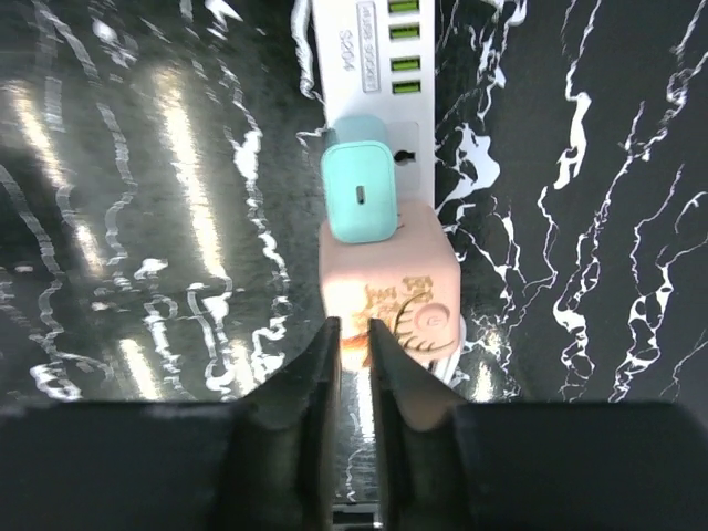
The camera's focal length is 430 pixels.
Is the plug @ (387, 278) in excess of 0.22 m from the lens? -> no
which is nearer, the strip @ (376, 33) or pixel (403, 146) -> The nearer to the camera, of the strip @ (376, 33) and pixel (403, 146), is the strip @ (376, 33).
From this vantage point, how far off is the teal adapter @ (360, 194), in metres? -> Looking through the camera, the teal adapter @ (360, 194) is about 0.172 m away.
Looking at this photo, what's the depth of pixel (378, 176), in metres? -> Pixel (378, 176) sits 0.168 m from the camera.
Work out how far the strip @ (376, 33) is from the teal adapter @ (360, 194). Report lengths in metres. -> Between the strip @ (376, 33) and the teal adapter @ (360, 194), the distance is 0.067 m.
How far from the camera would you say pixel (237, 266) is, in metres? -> Seen from the camera, pixel (237, 266) lies at a depth of 0.275 m.
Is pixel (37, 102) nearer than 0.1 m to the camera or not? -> no
